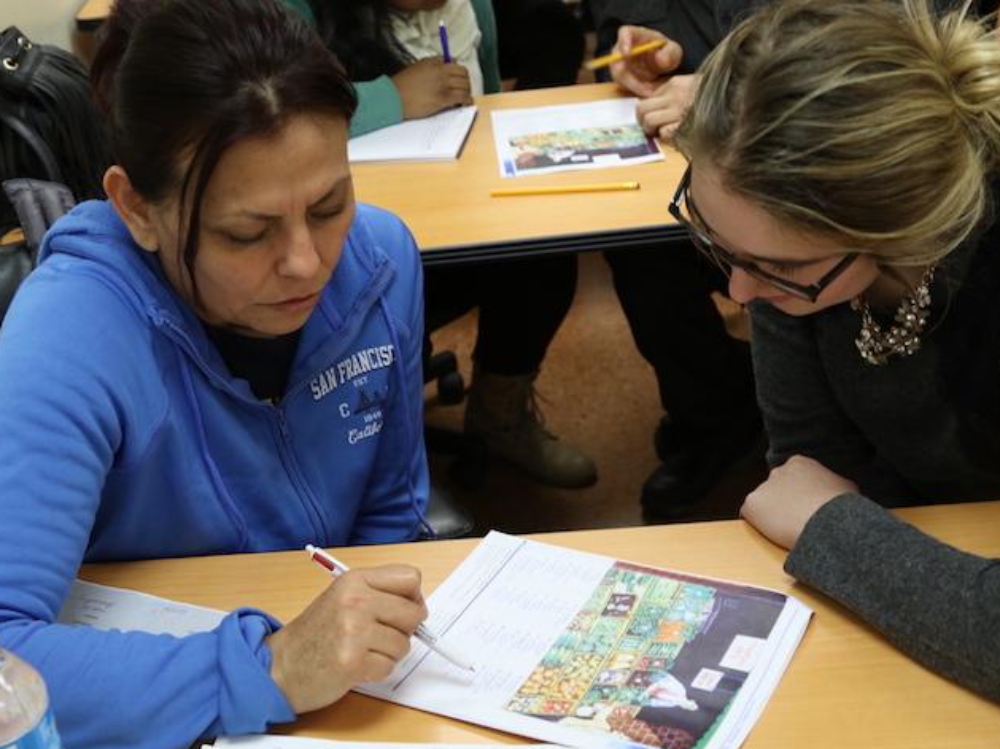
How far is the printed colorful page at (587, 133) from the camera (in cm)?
221.1
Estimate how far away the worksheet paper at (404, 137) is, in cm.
227.5
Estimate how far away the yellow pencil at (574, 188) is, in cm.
200.6
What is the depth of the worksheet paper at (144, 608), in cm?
116.4
